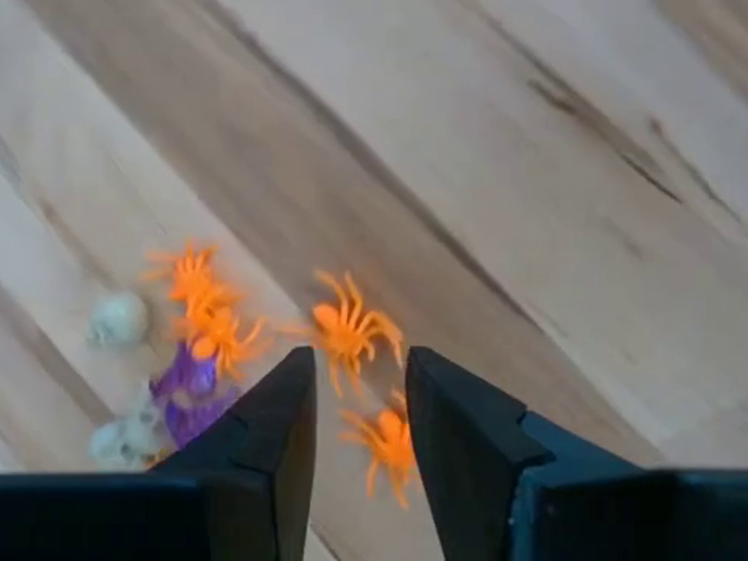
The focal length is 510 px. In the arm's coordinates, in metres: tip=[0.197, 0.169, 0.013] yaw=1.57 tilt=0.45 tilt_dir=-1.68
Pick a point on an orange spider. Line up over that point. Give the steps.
Orange spider: pixel (343, 334)
Where the gripper would land: (400, 329)
Gap right in the image ≈ -0.015 m
Gap up in the image ≈ -0.003 m
Image right, in the arm's axes = (cos(yaw), sin(yaw)) = (cos(1.57), sin(1.57)) = (0.001, 1.000)
Image up, in the arm's axes = (-sin(yaw), cos(yaw)) = (-1.000, 0.001)
Move = gap right × image right + gap up × image up = -0.015 × (0.001, 1.000) + (-0.003) × (-1.000, 0.001) = (0.003, -0.015) m
Goal = tip + move = (0.197, 0.169) + (0.003, -0.015) = (0.200, 0.154) m
Length of the move = √(0.003² + (-0.015)²) = 0.015 m
Lined up before moving (within 0.02 m)? 0.015 < 0.02, so yes
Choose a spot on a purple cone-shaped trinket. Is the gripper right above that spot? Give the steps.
Purple cone-shaped trinket: pixel (190, 374)
Where the gripper would land: (400, 329)
Gap right in the image ≈ -0.063 m
Gap up in the image ≈ -0.023 m
Image right, in the arm's axes = (cos(yaw), sin(yaw)) = (cos(1.57), sin(1.57)) = (0.001, 1.000)
Image up, in the arm's axes = (-sin(yaw), cos(yaw)) = (-1.000, 0.001)
Move = gap right × image right + gap up × image up = -0.063 × (0.001, 1.000) + (-0.023) × (-1.000, 0.001) = (0.023, -0.063) m
Goal = tip + move = (0.197, 0.169) + (0.023, -0.063) = (0.220, 0.106) m
Length of the move = √(0.023² + (-0.063)²) = 0.067 m
Lined up (within 0.02 m)? 0.067 ≥ 0.02, so no
